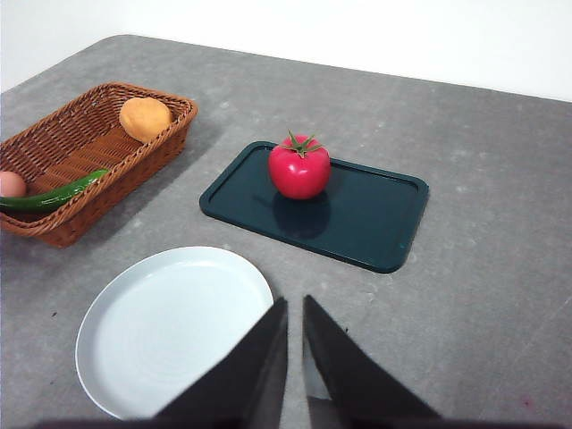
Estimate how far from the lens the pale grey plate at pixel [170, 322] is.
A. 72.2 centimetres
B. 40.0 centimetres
B. 40.0 centimetres
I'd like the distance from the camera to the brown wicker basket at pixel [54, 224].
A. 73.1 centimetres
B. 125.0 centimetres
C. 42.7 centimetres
C. 42.7 centimetres
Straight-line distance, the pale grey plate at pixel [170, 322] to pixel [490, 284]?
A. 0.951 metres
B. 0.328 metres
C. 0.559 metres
B. 0.328 metres
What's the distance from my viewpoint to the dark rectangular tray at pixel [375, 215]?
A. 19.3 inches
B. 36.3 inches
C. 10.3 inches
A. 19.3 inches
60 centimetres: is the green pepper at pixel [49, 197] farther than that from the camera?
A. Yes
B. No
B. No
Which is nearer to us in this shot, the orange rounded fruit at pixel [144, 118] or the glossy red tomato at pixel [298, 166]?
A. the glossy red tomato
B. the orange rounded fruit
A. the glossy red tomato
